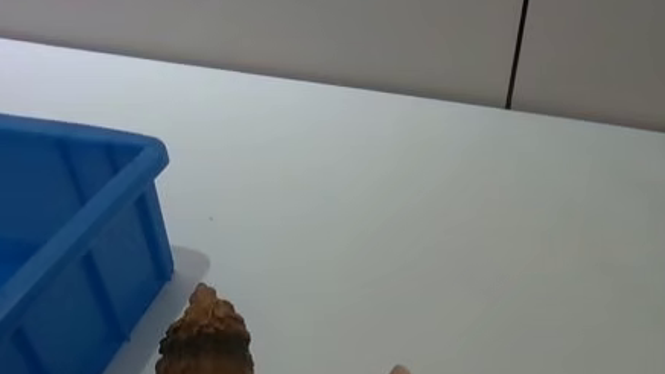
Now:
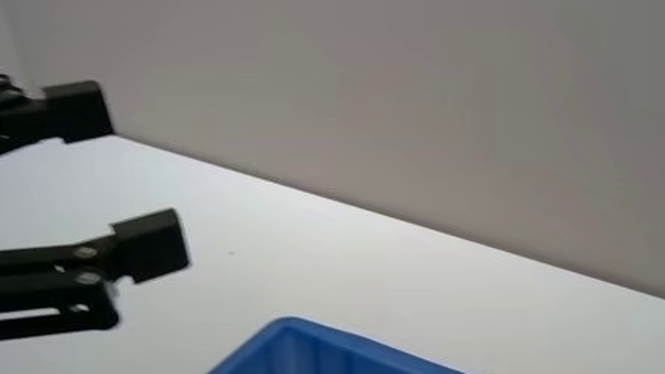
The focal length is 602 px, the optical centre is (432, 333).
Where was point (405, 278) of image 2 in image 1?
[53, 94]
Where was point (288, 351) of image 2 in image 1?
out of view
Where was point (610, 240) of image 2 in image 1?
[278, 29]
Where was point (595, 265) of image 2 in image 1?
[272, 61]
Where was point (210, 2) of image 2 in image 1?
out of view
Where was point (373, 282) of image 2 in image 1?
[12, 100]
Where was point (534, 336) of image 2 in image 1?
[201, 128]
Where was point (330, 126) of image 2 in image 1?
out of view
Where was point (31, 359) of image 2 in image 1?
out of view
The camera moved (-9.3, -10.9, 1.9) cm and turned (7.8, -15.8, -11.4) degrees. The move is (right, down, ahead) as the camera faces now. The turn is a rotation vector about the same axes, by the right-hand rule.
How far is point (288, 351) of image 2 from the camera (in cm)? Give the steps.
In image 1: out of view, so can't triangulate
Estimated depth ≈ 34.8 cm
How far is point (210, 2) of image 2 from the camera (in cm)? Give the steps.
In image 1: out of view, so can't triangulate
Estimated depth ≈ 54.7 cm
